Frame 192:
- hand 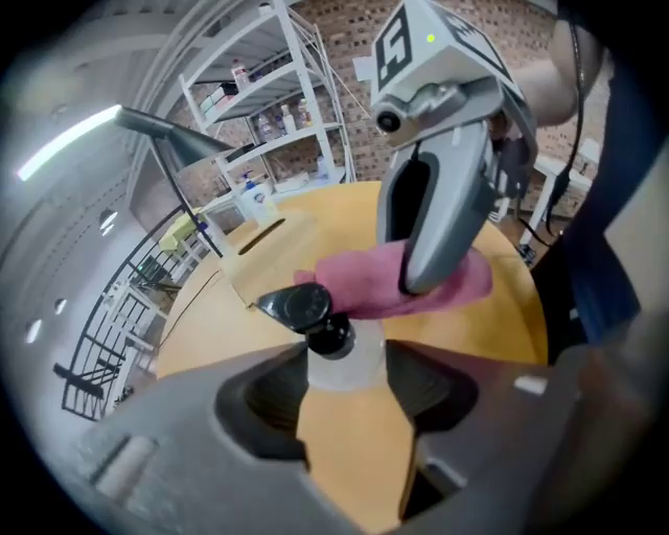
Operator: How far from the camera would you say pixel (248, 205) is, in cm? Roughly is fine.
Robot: About 47 centimeters
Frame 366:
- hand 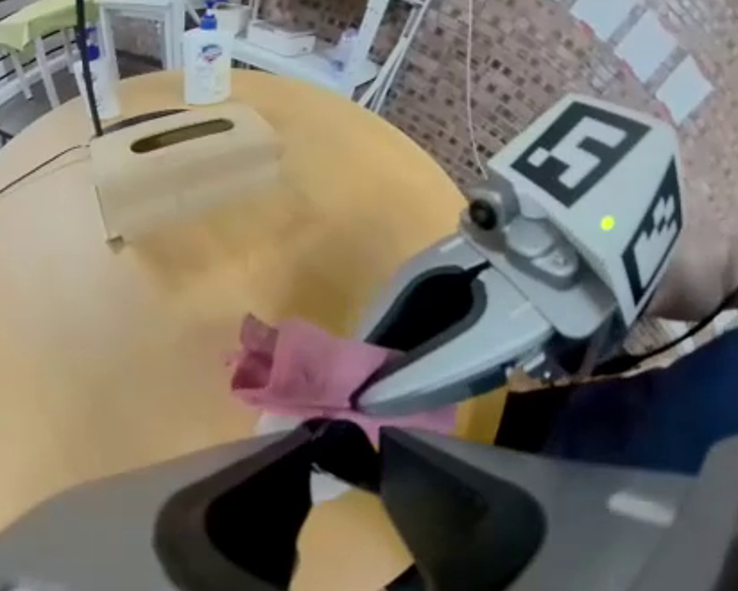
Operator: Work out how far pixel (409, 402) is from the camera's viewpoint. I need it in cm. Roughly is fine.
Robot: About 12 centimeters
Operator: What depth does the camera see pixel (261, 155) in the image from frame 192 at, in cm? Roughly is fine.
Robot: About 146 centimeters
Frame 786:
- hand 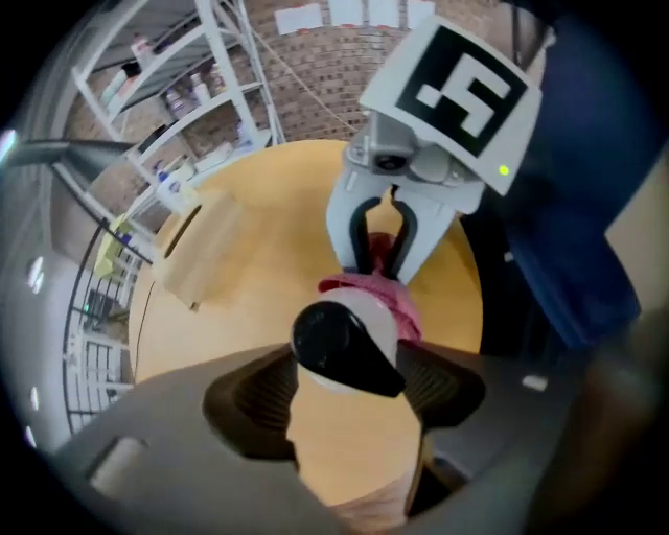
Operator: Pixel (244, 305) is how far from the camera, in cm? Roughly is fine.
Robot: About 24 centimeters
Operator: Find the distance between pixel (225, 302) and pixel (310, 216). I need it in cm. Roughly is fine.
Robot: About 23 centimeters
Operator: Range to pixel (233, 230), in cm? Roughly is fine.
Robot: About 30 centimeters
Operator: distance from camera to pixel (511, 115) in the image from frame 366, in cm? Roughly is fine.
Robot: About 118 centimeters
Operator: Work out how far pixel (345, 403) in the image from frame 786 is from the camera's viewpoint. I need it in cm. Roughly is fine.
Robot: About 16 centimeters
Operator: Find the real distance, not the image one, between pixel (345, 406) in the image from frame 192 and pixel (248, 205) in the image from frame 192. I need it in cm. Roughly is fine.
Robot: About 59 centimeters
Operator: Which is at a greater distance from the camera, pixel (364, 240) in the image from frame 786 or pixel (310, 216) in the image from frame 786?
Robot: Pixel (310, 216) in the image from frame 786
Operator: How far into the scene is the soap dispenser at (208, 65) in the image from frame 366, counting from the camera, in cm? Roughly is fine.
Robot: About 33 centimeters
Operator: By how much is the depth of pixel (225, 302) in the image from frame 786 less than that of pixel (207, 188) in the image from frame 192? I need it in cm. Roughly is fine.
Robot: 174 centimeters
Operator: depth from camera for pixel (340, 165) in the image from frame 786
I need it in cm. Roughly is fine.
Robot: About 37 centimeters
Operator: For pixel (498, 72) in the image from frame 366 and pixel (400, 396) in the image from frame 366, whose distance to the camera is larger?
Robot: Pixel (498, 72) in the image from frame 366
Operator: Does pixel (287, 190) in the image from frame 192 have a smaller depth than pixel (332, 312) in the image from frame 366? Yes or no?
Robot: No
